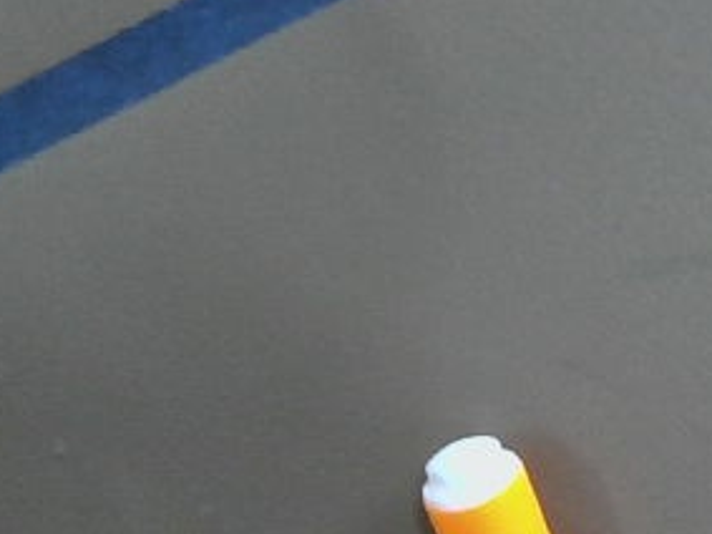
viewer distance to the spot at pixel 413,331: 18.0 cm.
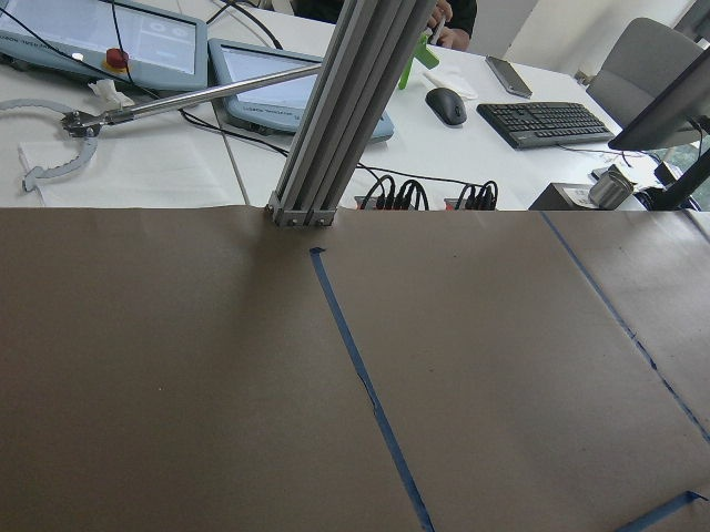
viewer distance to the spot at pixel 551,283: 66.6 cm.
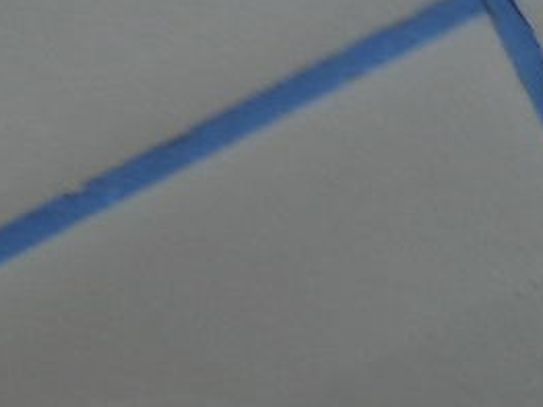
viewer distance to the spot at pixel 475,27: 28.7 cm.
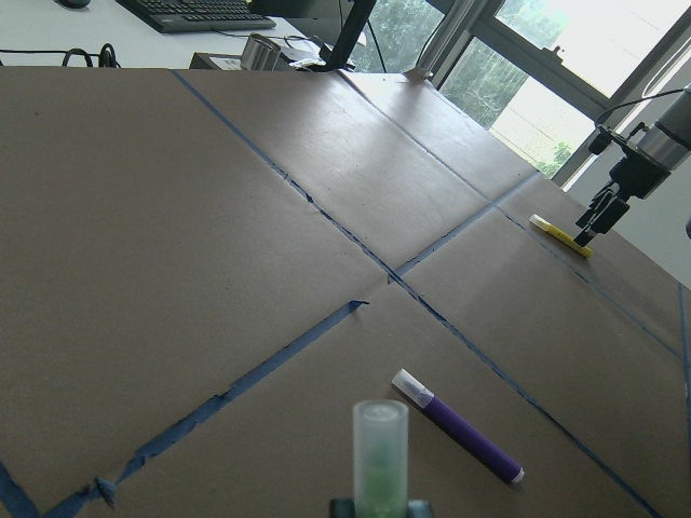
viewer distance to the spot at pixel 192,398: 33.5 cm.
